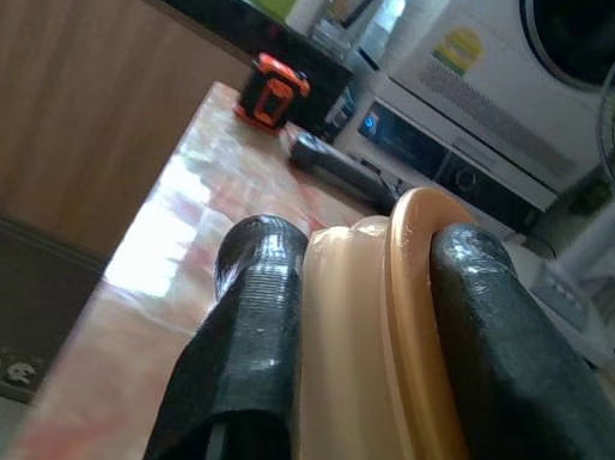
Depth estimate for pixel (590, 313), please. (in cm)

76.0 cm.

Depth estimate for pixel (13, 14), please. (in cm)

95.4 cm.

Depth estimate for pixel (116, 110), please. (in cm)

104.3 cm.

